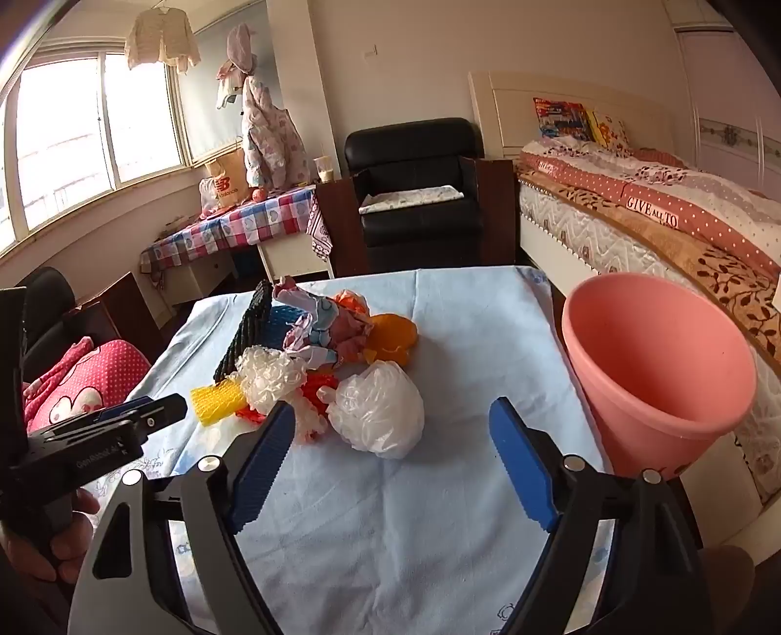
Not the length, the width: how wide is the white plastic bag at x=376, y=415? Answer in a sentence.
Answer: In reality, the white plastic bag at x=376, y=415 is 6.1 cm wide.
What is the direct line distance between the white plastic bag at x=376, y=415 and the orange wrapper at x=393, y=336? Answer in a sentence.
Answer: The segment joining the white plastic bag at x=376, y=415 and the orange wrapper at x=393, y=336 has a length of 9.9 cm.
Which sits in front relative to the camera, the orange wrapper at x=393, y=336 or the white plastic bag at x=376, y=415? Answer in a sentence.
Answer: Looking at the orange wrapper at x=393, y=336 and the white plastic bag at x=376, y=415, what sits nearer the lens is the white plastic bag.
